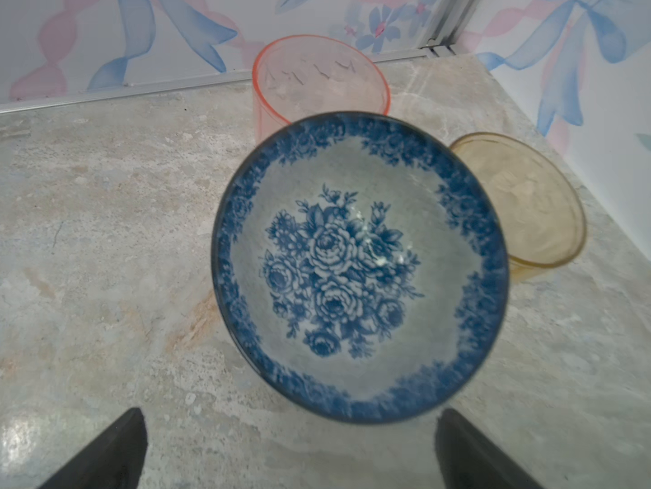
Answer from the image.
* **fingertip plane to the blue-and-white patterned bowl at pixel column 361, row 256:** 8 cm
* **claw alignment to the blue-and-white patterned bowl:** 4 cm to the right, 1 cm up
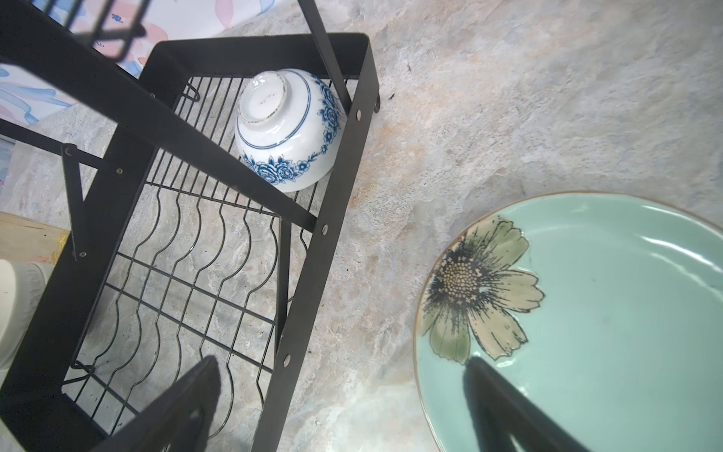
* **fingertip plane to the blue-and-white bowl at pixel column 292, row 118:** 16 cm
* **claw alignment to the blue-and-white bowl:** 4 cm to the left, 7 cm up
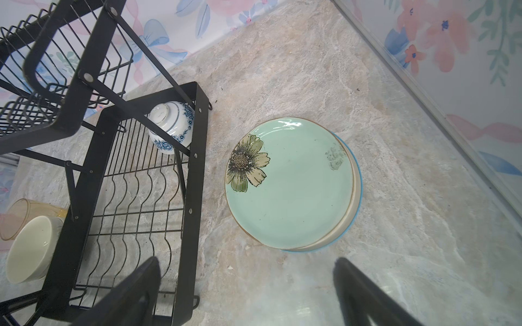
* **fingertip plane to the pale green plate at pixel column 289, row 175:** 20 cm
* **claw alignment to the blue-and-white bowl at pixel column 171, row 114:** 15 cm to the left, 0 cm up
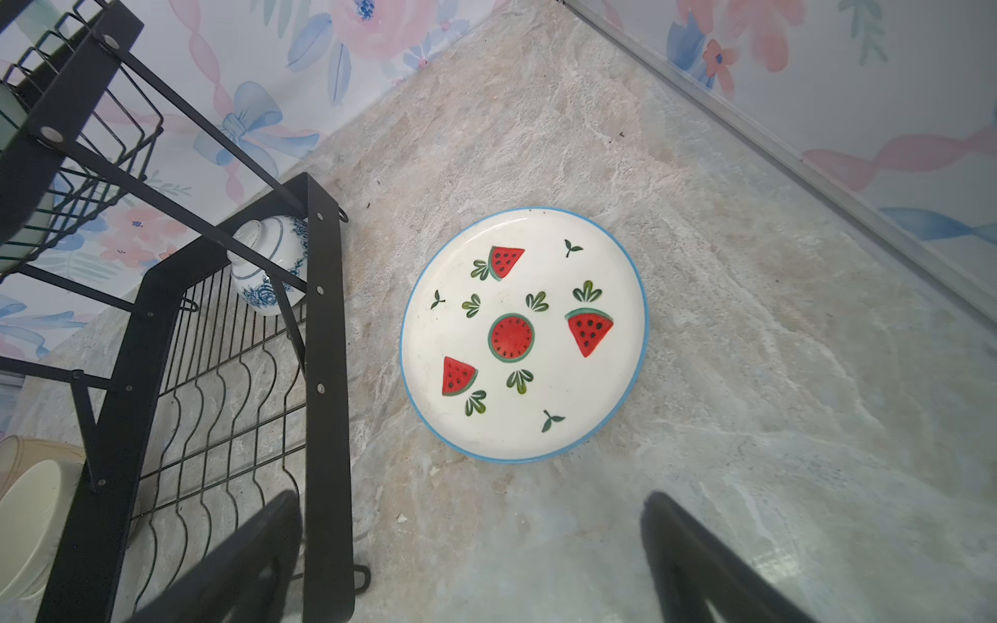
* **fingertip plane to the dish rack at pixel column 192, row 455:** 23 cm
